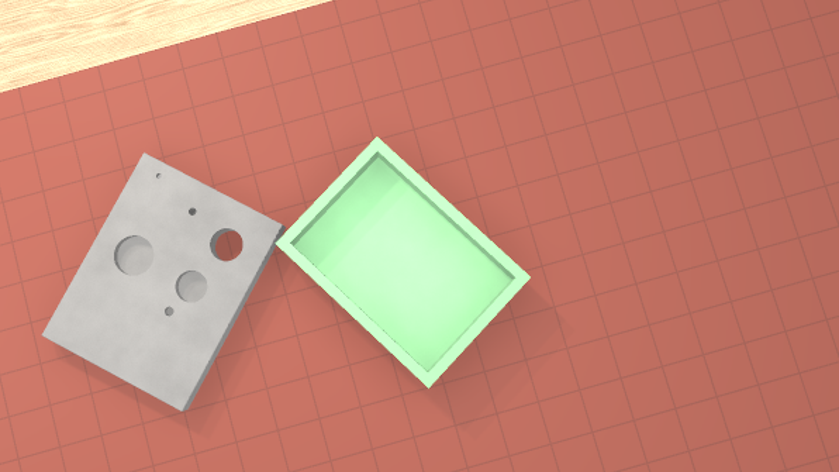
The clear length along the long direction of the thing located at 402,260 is 14.7 centimetres.
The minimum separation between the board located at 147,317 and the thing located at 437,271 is 0.5 centimetres.
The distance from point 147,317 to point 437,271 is 23.4 centimetres.
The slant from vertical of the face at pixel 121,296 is 90°.
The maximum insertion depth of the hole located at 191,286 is 0.7 centimetres.
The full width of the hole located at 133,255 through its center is 3.2 centimetres.
